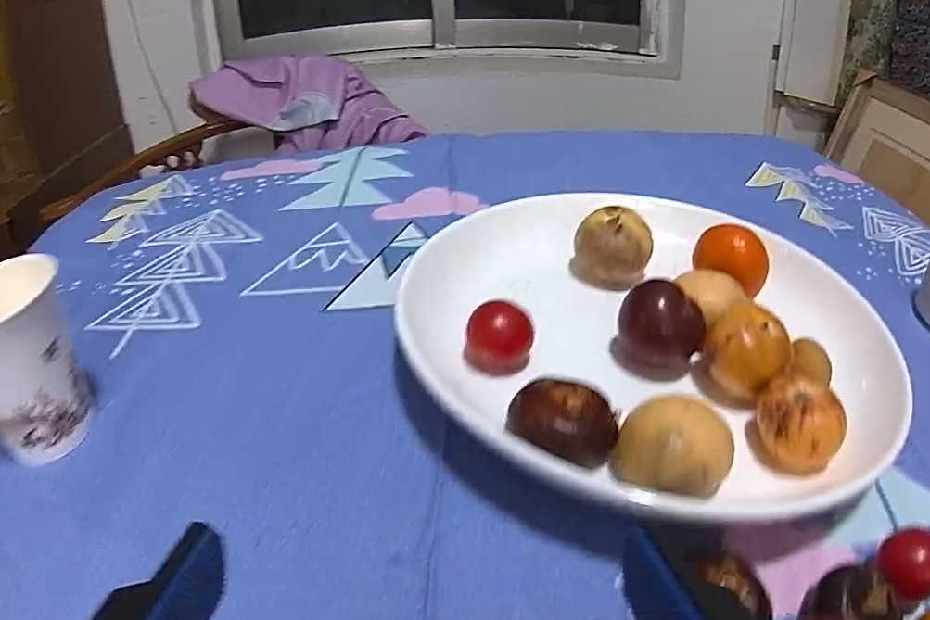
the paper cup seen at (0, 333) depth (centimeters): 18.5
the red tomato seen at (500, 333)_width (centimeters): 2.9
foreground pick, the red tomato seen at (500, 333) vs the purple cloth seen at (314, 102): red tomato
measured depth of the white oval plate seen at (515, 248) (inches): 12.8
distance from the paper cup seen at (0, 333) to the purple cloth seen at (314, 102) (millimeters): 903
